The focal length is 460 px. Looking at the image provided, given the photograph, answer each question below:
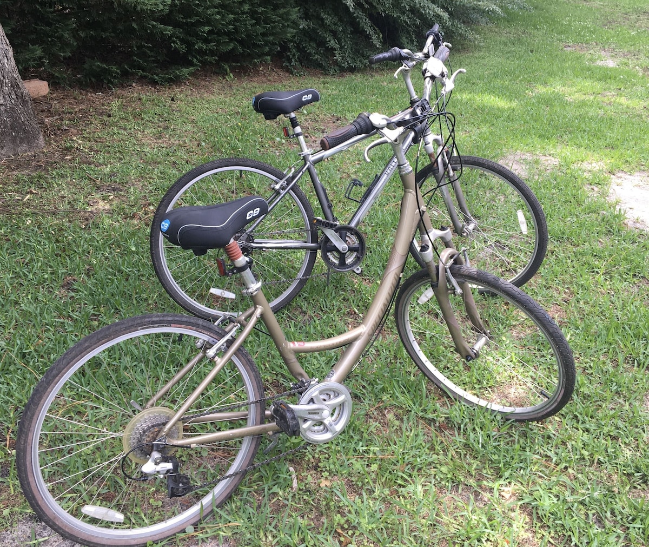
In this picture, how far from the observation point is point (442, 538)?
1780 mm

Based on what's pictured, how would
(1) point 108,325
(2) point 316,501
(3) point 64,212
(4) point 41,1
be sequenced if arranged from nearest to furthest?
(1) point 108,325 < (2) point 316,501 < (3) point 64,212 < (4) point 41,1

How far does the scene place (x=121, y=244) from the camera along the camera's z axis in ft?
10.9

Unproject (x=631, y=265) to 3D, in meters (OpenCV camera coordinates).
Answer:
(2.18, -0.06, 3.27)

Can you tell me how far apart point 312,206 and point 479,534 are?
2672 mm

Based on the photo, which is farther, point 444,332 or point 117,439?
point 444,332

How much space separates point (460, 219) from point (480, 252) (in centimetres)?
46

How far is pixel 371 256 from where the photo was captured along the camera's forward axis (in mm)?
3363

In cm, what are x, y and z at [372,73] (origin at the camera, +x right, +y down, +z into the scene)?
(86, -360, 830)

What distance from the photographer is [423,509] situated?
6.14 feet

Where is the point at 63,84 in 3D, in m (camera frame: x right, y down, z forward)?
(-3.39, -2.45, 5.96)

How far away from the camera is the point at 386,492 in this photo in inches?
76.5

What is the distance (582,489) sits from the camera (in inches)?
76.2

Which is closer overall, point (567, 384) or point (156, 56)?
point (567, 384)

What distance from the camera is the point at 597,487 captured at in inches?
76.5

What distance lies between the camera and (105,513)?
1.70m

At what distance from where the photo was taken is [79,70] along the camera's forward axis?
6184 mm

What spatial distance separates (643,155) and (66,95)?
682cm

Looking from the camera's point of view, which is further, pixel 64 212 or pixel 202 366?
pixel 64 212

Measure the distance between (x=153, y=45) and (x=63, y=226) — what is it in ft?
13.7

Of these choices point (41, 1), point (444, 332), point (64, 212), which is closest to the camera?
point (444, 332)

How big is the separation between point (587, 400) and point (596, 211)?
2.21m

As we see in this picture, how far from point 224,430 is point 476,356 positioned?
4.04 ft
